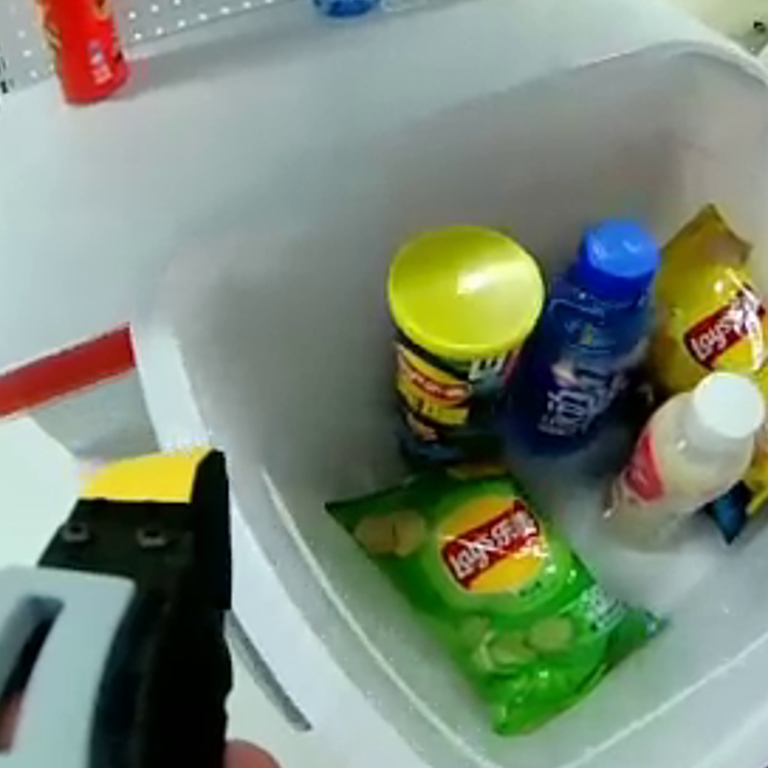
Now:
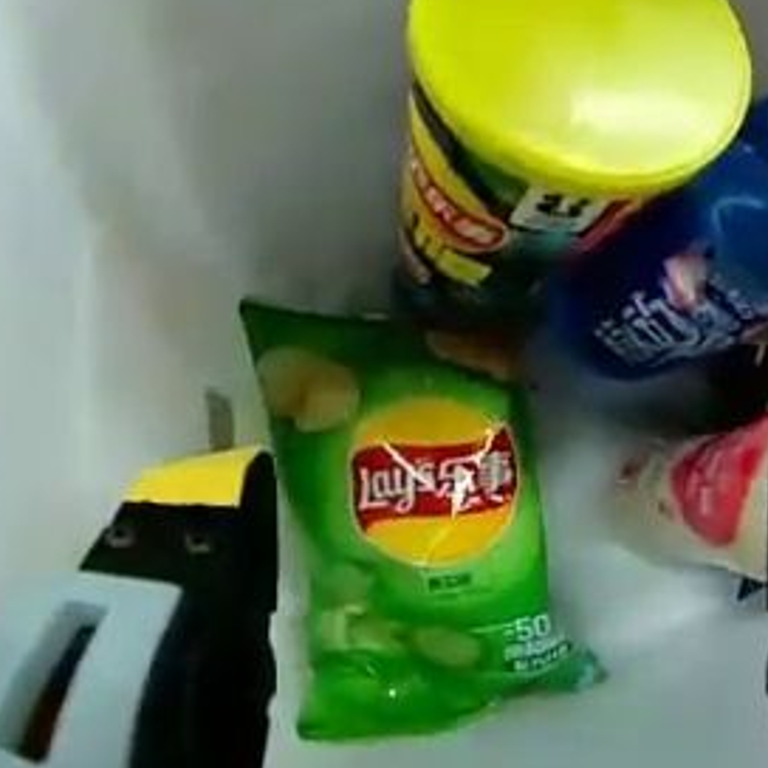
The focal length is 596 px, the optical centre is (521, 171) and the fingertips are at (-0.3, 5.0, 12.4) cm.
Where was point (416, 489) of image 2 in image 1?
[486, 551]
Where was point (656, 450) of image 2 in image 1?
[613, 478]
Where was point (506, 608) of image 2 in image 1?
[571, 589]
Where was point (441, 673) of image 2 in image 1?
[561, 657]
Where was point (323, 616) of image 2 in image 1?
[472, 656]
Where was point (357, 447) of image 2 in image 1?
[440, 547]
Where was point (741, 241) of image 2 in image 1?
[580, 338]
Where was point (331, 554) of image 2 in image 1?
[456, 617]
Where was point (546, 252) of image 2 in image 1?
[488, 390]
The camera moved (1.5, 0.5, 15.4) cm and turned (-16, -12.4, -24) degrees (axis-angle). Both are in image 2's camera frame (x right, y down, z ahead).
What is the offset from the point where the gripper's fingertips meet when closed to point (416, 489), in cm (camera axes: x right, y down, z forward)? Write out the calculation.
Same point in image 1: (486, 551)
Lens distortion: too large to triangulate
Depth by eye ≈ 18.5 cm
Right of the camera ≈ -3.7 cm
Down from the camera ≈ 11.1 cm
Offset = (right, down, depth) - fingertips = (-3.7, 11.1, 18.5) - (-0.3, 5.0, 12.4) = (-3.4, 6.1, 6.1) cm
If I closed now, would that point be between the fingertips? no
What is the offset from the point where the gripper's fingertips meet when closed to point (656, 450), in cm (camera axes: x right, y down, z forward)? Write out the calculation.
Same point in image 1: (613, 478)
Lens distortion: too large to triangulate
Depth by eye ≈ 24.7 cm
Right of the camera ≈ 6.2 cm
Down from the camera ≈ 12.8 cm
Offset = (right, down, depth) - fingertips = (6.2, 12.8, 24.7) - (-0.3, 5.0, 12.4) = (6.5, 7.8, 12.3) cm
If I closed now, would that point be between the fingertips? no
